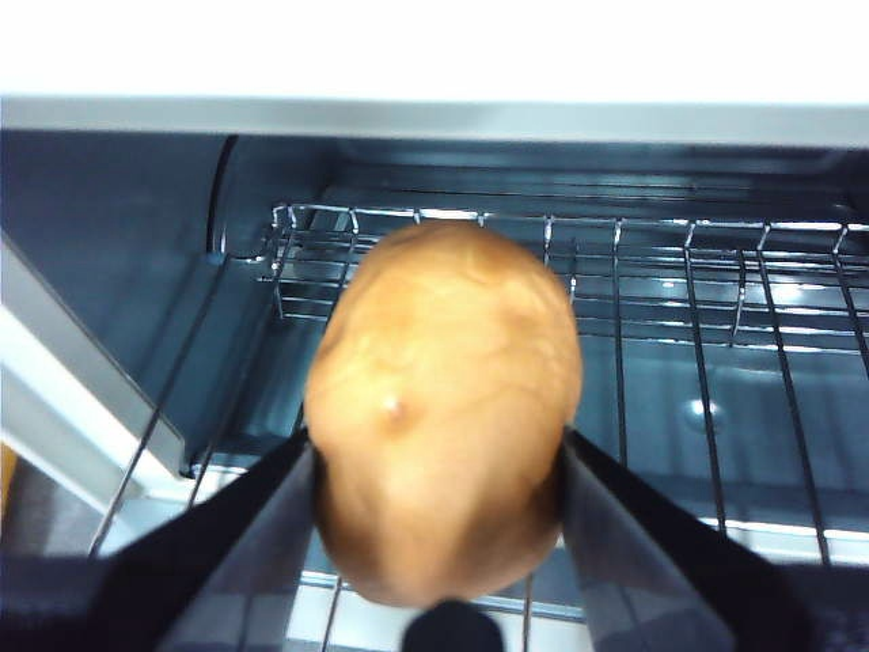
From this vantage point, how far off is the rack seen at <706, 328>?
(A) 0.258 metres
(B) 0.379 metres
A
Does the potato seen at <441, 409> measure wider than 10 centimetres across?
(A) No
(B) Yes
A
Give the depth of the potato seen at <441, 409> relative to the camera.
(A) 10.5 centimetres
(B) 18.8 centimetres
A
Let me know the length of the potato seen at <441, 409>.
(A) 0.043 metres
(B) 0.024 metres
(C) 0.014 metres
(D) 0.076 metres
D
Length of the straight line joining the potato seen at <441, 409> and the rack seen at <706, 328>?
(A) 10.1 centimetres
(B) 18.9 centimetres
B
